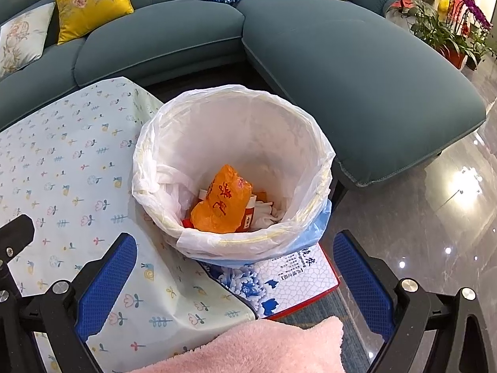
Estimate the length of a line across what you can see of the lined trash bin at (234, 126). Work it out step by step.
True size ~ 23.6 cm
Edges: (133, 168), (330, 183)
Size in pixels = sqrt((330 - 133)**2 + (183 - 168)**2) = 198 px
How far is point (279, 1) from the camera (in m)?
0.856
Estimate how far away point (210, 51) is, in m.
0.879
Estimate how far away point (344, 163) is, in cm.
47.9
